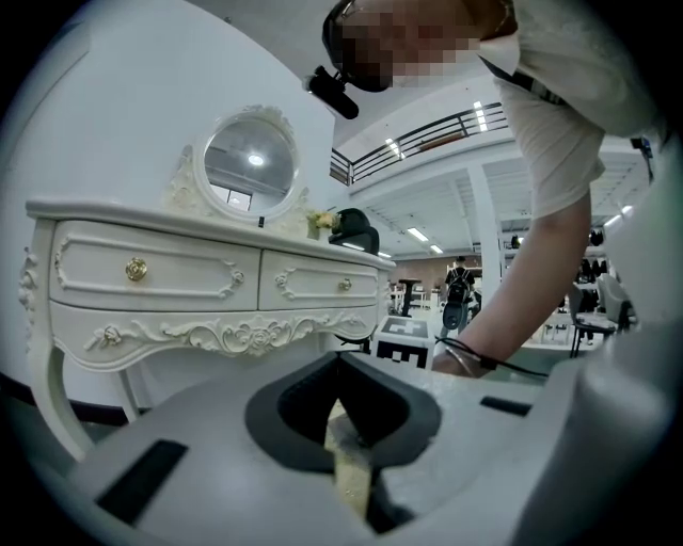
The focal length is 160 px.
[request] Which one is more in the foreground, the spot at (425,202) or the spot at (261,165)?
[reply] The spot at (261,165).
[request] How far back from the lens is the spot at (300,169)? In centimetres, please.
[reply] Around 78.6 cm.
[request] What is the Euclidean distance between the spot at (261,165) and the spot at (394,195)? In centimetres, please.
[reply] Around 282.2 cm.
